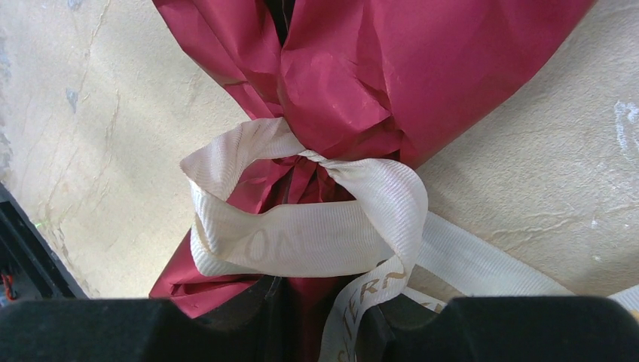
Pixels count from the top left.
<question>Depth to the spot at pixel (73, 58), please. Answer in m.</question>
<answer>about 0.232 m</answer>
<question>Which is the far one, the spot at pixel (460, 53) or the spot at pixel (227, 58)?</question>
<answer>the spot at pixel (227, 58)</answer>
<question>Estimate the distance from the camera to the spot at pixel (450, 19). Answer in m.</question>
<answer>about 0.072 m</answer>
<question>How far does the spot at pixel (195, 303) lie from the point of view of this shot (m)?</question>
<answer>about 0.117 m</answer>
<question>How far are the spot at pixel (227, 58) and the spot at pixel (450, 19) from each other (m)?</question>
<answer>about 0.067 m</answer>
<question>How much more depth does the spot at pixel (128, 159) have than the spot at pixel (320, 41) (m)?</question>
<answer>about 0.141 m</answer>
